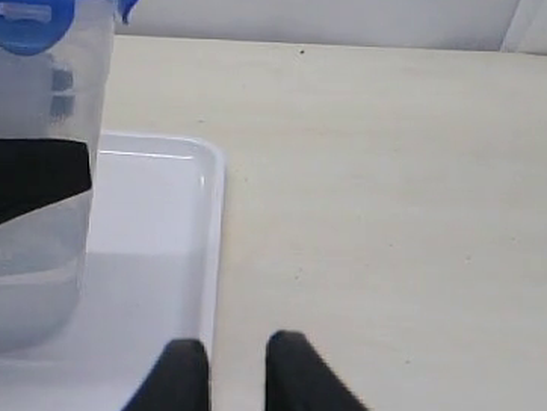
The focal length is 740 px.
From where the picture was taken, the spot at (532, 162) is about 59.0 cm away.
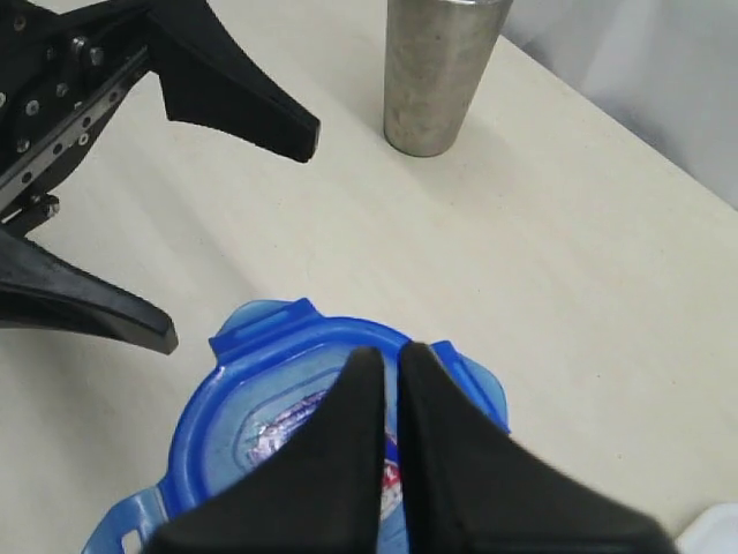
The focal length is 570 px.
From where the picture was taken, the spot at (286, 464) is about 7.1 cm away.
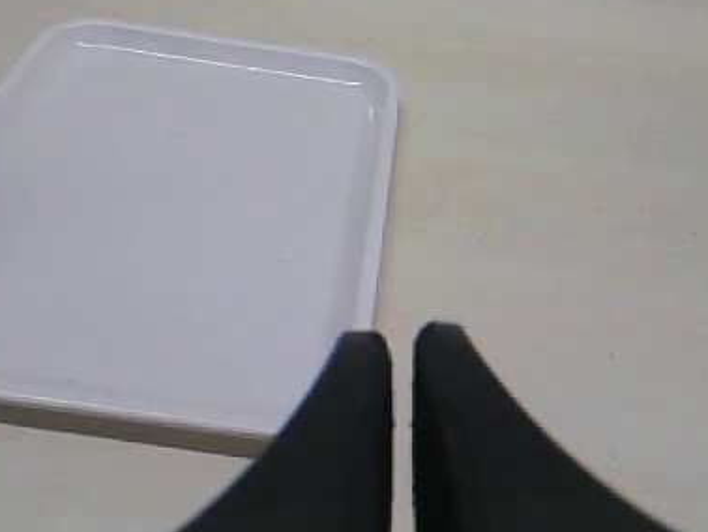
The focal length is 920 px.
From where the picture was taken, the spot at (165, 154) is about 44.7 cm away.
